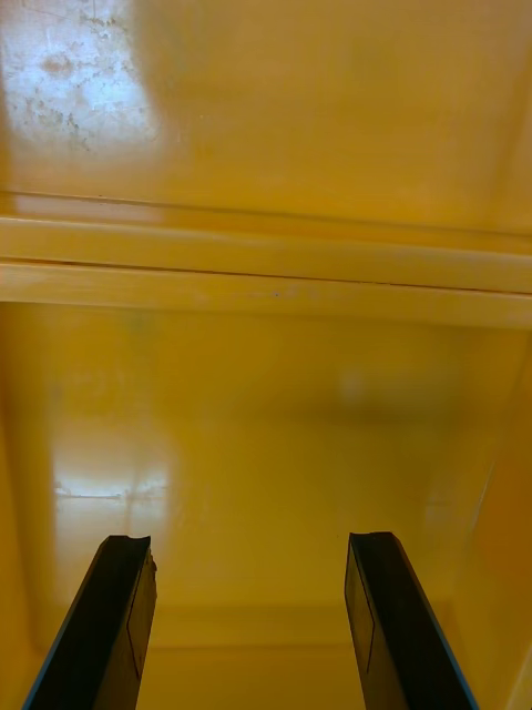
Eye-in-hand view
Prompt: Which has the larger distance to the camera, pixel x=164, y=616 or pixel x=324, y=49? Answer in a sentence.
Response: Pixel x=164, y=616 is deeper.

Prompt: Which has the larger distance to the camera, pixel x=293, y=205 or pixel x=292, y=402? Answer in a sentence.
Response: Pixel x=292, y=402 is deeper.

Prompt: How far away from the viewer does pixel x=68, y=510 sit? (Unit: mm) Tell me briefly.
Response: Looks like 271 millimeters.

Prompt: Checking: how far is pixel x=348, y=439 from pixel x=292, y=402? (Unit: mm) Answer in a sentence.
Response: My estimate is 45 millimeters.

